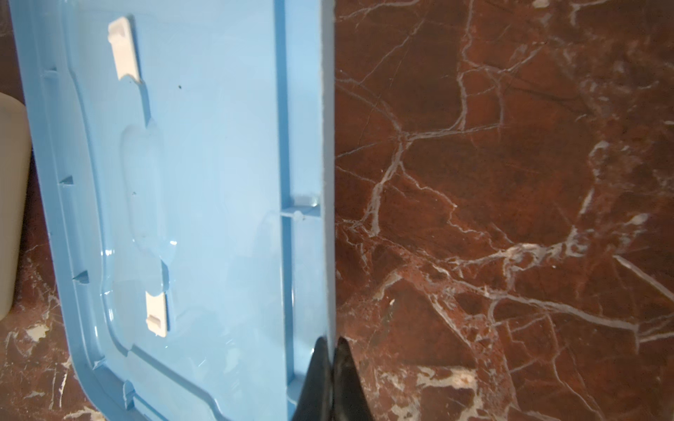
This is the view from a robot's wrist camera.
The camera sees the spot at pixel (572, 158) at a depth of 190 millimetres.
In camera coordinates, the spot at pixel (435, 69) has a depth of 191 millimetres.
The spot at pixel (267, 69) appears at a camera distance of 92 millimetres.
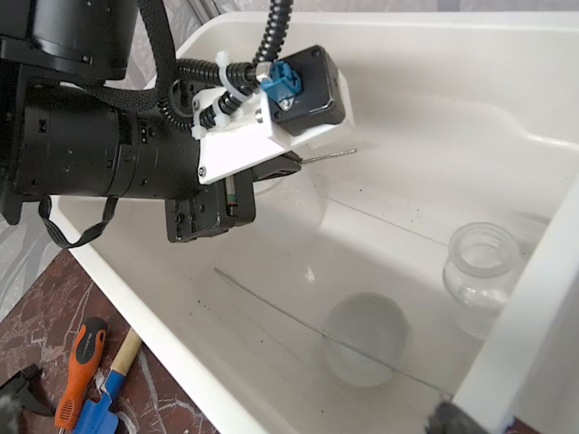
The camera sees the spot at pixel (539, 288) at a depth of 160 millimetres.
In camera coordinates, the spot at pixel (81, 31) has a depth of 175 millimetres.
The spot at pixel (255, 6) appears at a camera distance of 642 millimetres.
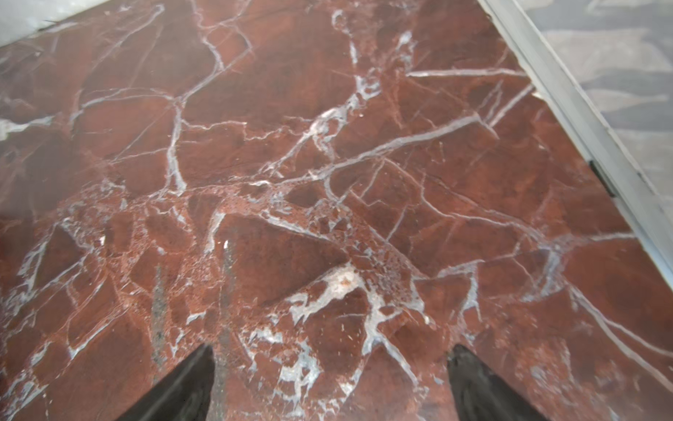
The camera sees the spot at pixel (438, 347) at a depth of 148 millimetres.
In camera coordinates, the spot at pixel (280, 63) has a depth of 210 millimetres.
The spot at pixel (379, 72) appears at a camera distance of 199 millimetres.
